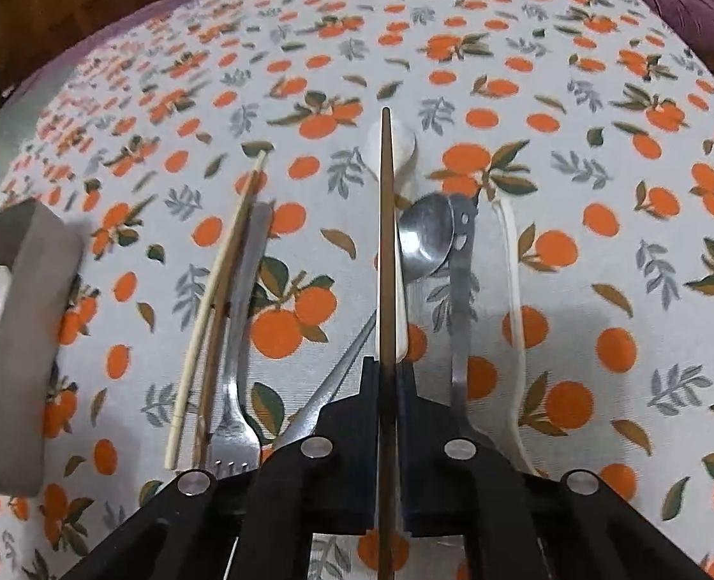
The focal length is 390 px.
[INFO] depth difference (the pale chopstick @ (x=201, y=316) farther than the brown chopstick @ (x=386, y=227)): 33 mm.
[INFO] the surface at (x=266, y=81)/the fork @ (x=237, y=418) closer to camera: The fork @ (x=237, y=418).
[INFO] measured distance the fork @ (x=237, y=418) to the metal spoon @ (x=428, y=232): 123 mm.
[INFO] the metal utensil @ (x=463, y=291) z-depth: 174 mm.
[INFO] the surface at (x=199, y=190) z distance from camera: 241 mm.
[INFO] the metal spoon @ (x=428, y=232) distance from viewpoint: 174 mm.
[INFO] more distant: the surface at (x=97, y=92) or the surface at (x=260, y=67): The surface at (x=97, y=92).
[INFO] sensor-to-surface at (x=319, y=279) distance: 193 mm.
